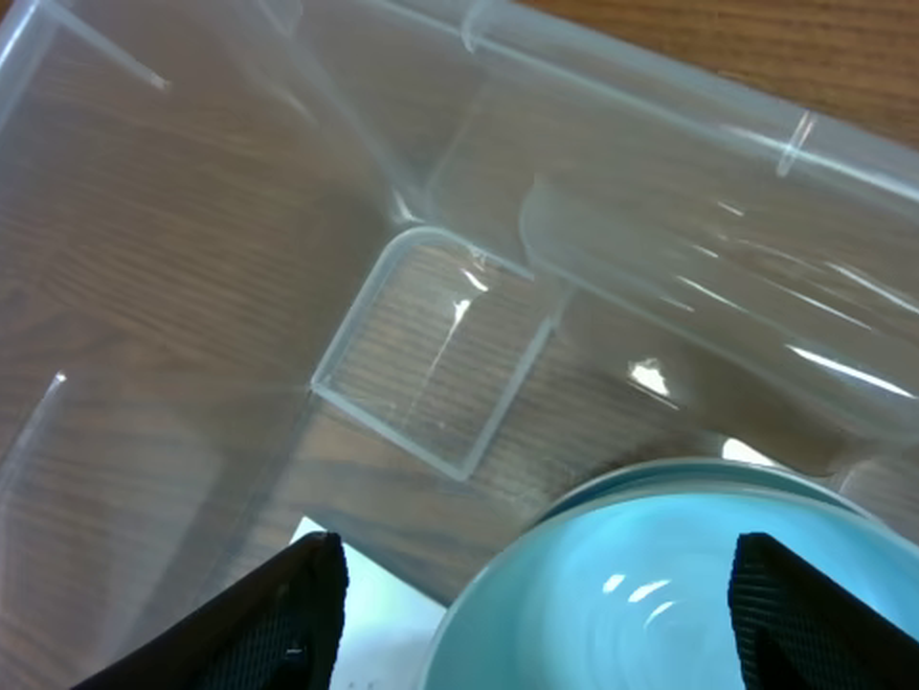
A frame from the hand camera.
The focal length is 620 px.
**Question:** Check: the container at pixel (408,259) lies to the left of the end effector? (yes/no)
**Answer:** yes

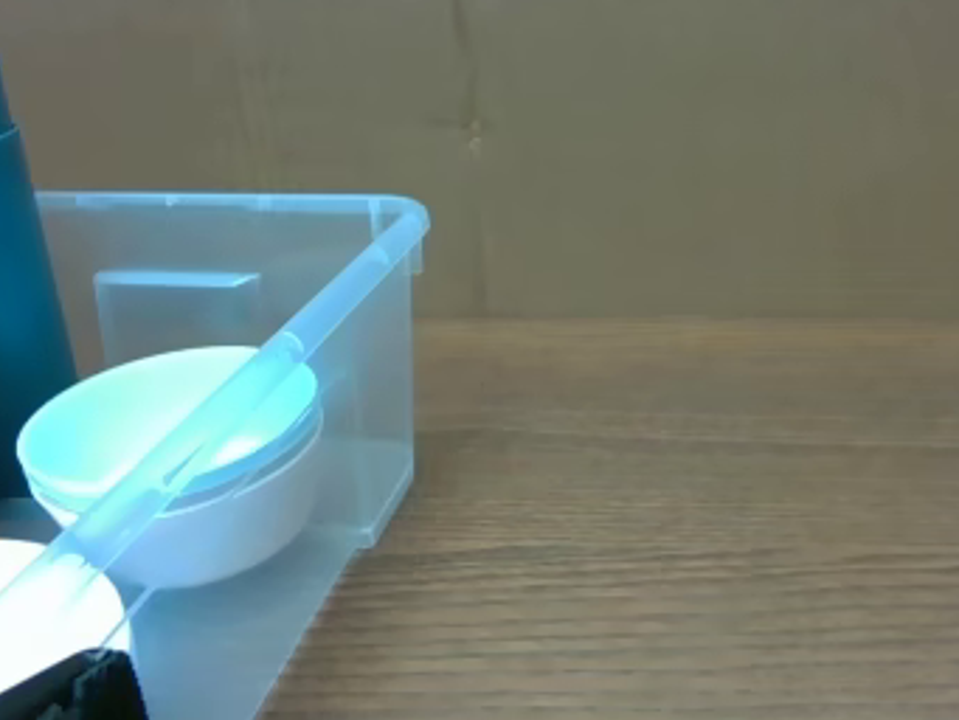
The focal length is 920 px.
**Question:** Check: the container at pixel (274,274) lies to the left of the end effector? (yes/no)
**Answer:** yes

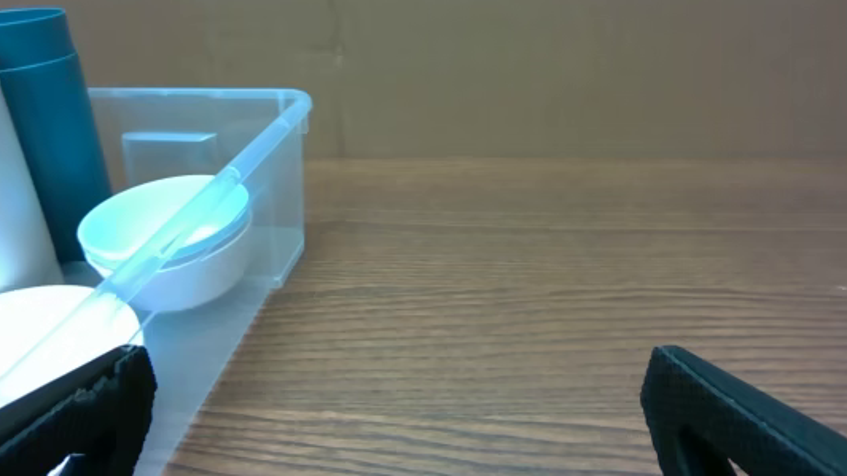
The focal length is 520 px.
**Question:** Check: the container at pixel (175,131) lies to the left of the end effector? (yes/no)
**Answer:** yes

